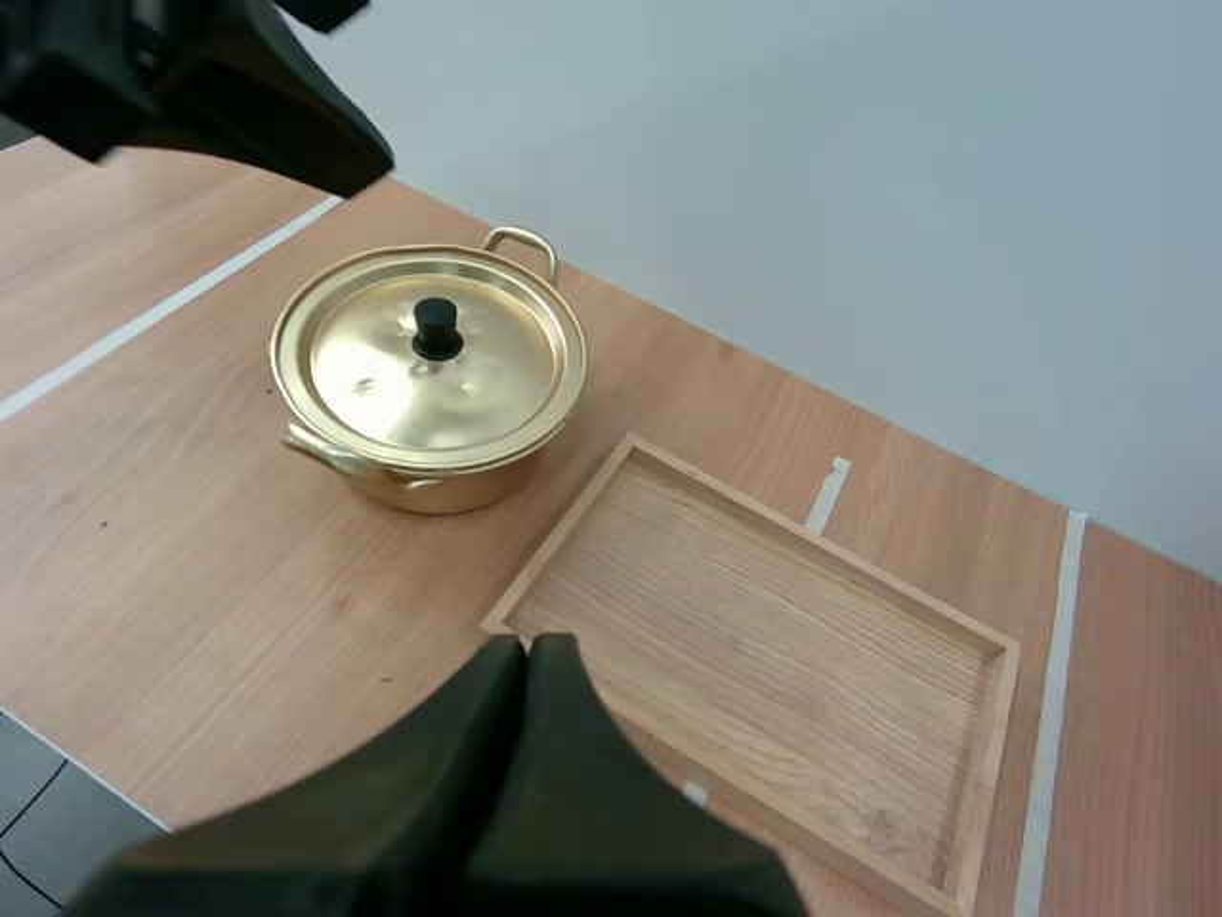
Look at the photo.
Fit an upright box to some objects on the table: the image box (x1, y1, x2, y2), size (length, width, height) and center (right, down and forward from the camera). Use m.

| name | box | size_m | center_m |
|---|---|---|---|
| gold pot with lid | [269, 227, 588, 514] | [0.301, 0.165, 0.102] | [-0.107, -0.092, 0.468] |

